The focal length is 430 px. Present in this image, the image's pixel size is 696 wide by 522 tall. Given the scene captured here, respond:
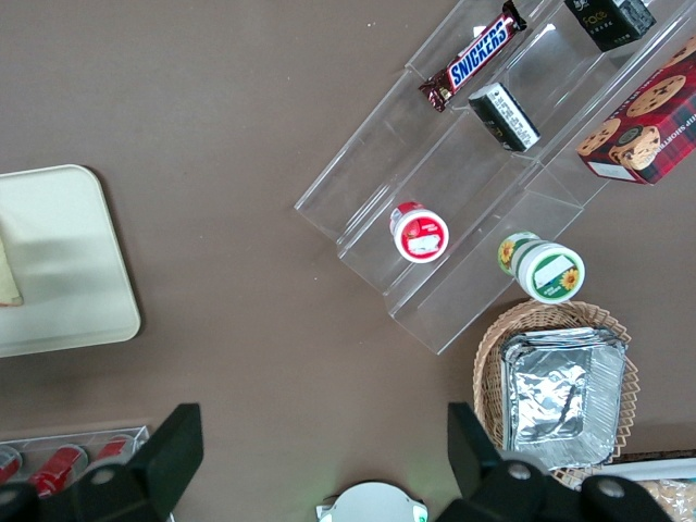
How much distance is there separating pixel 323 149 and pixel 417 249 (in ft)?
0.770

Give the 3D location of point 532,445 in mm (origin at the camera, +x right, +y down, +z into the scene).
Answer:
(252, 267, 617)

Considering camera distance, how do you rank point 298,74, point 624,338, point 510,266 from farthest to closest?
point 624,338, point 298,74, point 510,266

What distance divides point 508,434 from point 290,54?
58.1 centimetres

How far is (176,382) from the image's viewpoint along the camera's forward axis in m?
0.648

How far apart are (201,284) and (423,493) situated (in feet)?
1.648

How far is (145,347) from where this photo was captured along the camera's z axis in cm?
63.3

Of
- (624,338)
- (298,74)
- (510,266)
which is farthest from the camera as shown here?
(624,338)

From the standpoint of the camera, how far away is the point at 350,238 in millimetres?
586

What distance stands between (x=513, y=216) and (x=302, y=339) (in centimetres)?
33.9

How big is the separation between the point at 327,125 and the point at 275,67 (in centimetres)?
9.2

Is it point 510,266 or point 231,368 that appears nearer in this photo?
point 510,266

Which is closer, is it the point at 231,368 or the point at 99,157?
the point at 99,157

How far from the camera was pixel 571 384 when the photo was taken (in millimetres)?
595

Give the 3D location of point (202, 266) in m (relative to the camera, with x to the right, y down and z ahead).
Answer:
(-0.211, 0.013, 0.601)

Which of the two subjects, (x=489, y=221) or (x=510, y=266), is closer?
(x=510, y=266)

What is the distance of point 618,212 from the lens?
0.601 meters

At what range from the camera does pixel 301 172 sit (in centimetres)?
57.0

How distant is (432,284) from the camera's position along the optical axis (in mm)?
588

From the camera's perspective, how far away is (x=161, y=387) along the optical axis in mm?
649

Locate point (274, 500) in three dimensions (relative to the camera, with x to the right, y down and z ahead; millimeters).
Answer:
(-132, 400, 714)

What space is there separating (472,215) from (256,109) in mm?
318

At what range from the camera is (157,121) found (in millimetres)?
545
